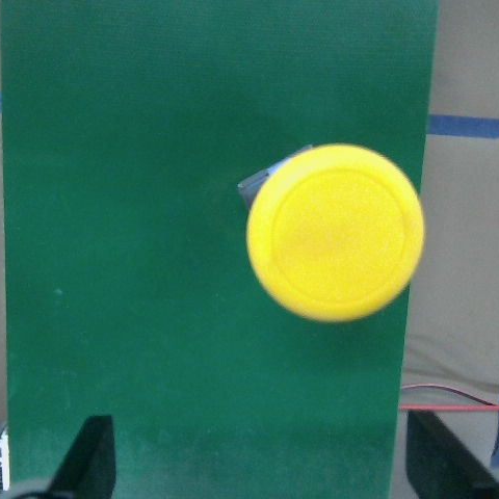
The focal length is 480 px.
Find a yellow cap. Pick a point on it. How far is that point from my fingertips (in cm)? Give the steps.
Where the fingertips would meet: at (256, 423), depth ≈ 16.0 cm
Yellow cap: at (336, 226), depth ≈ 13.3 cm
Forward = object depth - fingertip depth = 13.3 - 16.0 = -2.7 cm
Right of the fingertips ≈ 2.0 cm
Down from the fingertips ≈ -6.4 cm
Distance = sqrt(forward^2 + right^2 + down^2) = sqrt((-2.7)^2 + 2.0^2 + (-6.4)^2) = 7.2 cm
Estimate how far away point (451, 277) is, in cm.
25.8
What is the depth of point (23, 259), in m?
0.171
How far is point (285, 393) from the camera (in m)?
0.184
